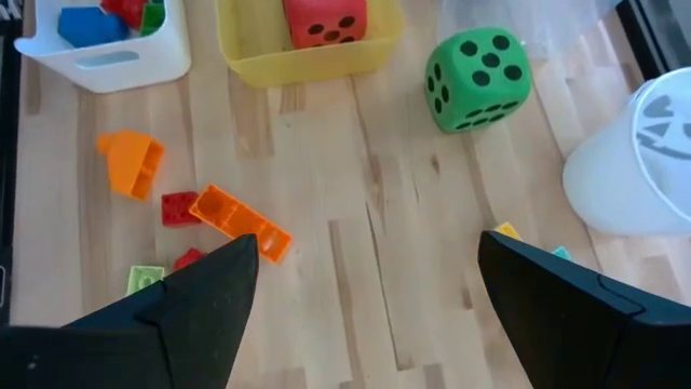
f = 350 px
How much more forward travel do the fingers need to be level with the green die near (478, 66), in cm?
25.1 cm.
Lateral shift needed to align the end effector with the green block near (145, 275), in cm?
19.8 cm to the left.
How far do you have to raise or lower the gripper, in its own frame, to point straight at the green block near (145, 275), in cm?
13.4 cm down.
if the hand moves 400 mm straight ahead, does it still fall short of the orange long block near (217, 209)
No.
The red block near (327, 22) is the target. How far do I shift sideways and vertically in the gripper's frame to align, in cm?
2.7 cm to the left / 9.1 cm up.
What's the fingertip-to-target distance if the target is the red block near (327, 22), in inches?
12.0 in.
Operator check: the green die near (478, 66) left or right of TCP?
Right.
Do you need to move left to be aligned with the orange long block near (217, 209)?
Yes.
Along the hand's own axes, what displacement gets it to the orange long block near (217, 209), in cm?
12.7 cm to the left / 7.2 cm down / 20.1 cm forward.
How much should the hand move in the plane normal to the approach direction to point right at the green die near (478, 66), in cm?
11.5 cm to the right / 5.1 cm up.
